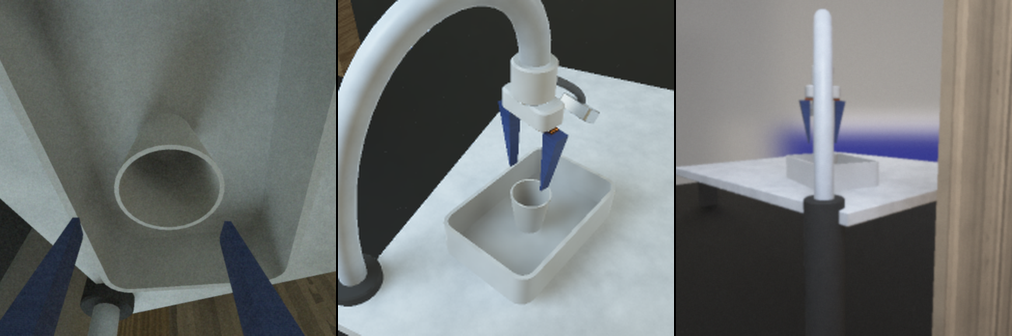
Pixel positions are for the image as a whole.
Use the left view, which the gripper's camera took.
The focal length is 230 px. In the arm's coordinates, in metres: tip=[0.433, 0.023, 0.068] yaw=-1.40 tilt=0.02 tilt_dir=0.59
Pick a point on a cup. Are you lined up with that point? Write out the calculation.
Cup: at (168, 176)
Where the gripper would land: (154, 139)
Gap right in the image ≈ 0.014 m
Gap up in the image ≈ -0.026 m
Image right, in the arm's axes = (cos(yaw), sin(yaw)) = (cos(-1.40), sin(-1.40)) = (0.170, -0.985)
Image up, in the arm's axes = (-sin(yaw), cos(yaw)) = (0.985, 0.170)
Move = gap right · image right + gap up · image up = 0.014 · (0.170, -0.985) + (-0.026) · (0.985, 0.170) = (-0.023, -0.018) m
Target = tip + move = (0.433, 0.023) + (-0.023, -0.018) = (0.410, 0.005) m
Distance to move = √((-0.023)² + (-0.018)²) = 0.029 m
Lined up (within 0.02 m)? 0.029 ≥ 0.02, so no
